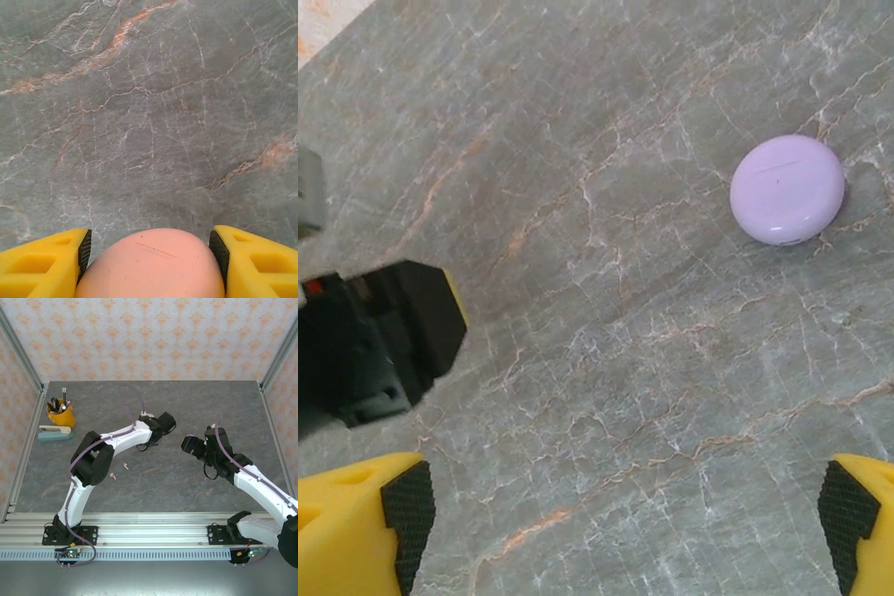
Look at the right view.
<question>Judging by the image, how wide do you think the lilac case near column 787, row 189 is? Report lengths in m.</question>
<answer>The lilac case near column 787, row 189 measures 0.048 m across.</answer>
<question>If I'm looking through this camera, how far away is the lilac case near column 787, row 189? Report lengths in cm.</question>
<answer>The lilac case near column 787, row 189 lies at roughly 20.7 cm from the camera.</answer>
